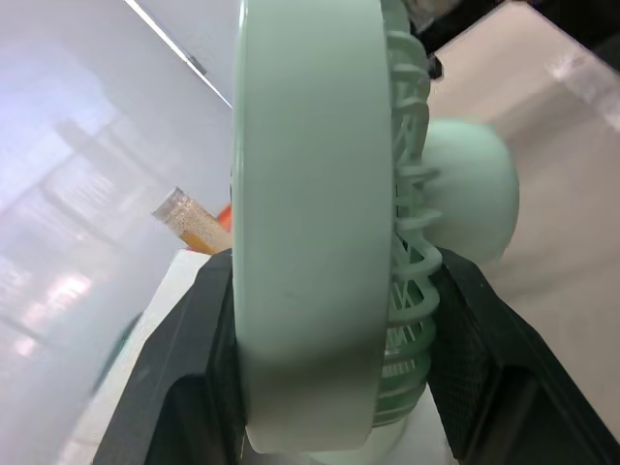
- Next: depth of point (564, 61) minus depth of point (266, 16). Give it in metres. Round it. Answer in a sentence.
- Seen from the camera, point (564, 61) lies further off than point (266, 16) by about 0.32 meters.
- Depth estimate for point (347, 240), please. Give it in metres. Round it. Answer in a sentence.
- The camera sees point (347, 240) at a depth of 0.06 meters.
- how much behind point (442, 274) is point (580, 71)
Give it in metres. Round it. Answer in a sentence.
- Along the optical axis, point (580, 71) is offset behind point (442, 274) by 0.28 meters.
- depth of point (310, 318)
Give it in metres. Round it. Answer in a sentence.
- The photo places point (310, 318) at a depth of 0.06 meters.
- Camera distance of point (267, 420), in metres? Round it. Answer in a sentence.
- Point (267, 420) sits 0.07 meters from the camera.
